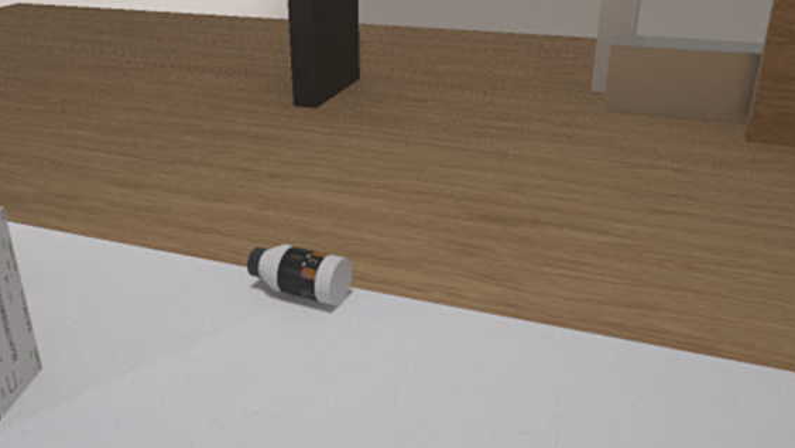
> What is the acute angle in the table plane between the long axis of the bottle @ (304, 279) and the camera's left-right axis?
around 24 degrees
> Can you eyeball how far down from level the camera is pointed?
around 26 degrees
